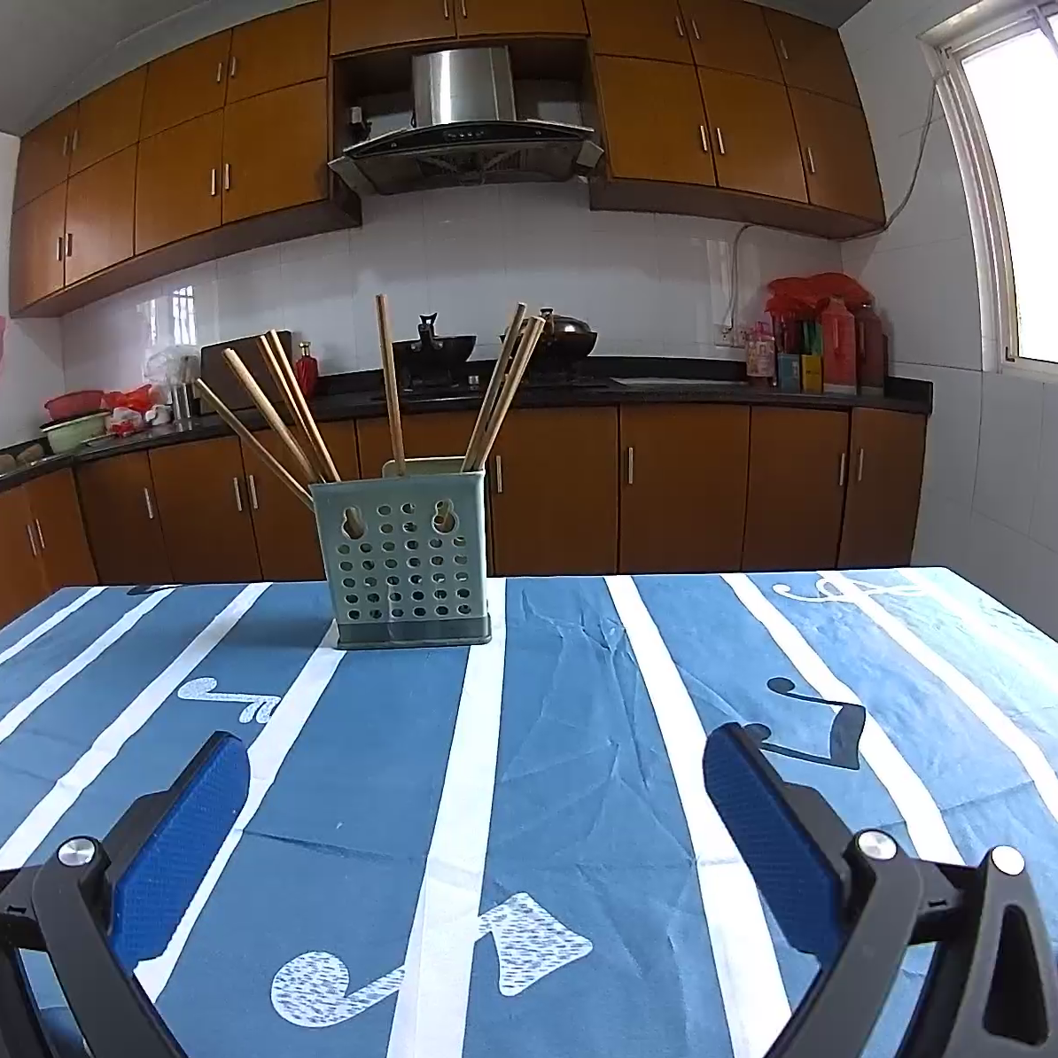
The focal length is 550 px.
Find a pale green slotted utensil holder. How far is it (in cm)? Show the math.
Location: (407, 581)
Opposite edges: (323, 557), (486, 549)
Span in pixels = √((486 - 323)² + (557 - 549)²) = 163 px
Real span ≈ 12.6 cm
Distance from the camera = focal length × real span / span in pixels = 550 × 12.6 / 163 = 42.5 cm
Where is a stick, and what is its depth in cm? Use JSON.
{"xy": [486, 414], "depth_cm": 36.2}
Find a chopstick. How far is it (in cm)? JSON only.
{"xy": [283, 433], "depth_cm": 36.8}
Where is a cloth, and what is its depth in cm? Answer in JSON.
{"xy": [480, 914], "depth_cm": 20.9}
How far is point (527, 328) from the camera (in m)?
0.335
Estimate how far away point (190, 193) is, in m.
1.392
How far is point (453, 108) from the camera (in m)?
1.321
